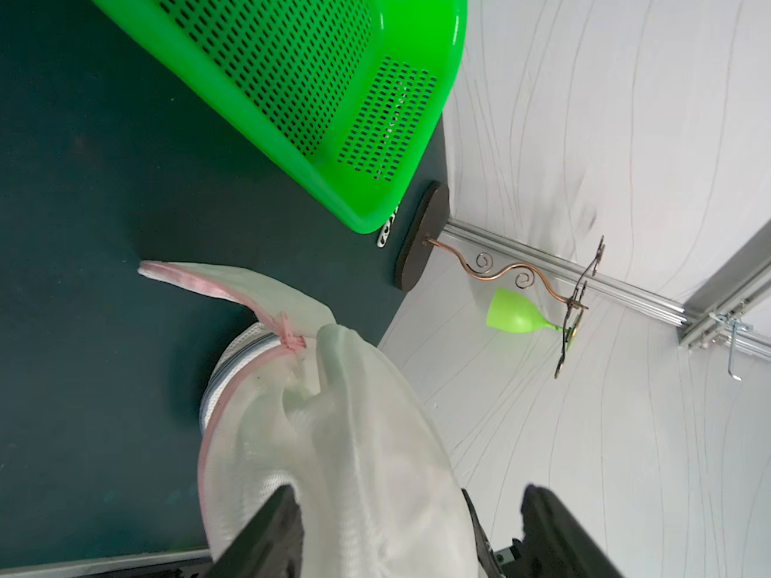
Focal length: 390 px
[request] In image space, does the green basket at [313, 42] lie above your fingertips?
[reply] Yes.
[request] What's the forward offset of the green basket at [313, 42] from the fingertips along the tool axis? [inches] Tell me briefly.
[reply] Around 14.4 in to go.
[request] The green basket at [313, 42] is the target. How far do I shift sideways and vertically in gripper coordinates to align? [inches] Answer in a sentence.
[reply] It's 3.7 in left and 4.5 in up.
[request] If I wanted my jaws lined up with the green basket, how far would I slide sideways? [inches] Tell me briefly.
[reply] 3.7 in left, roughly.
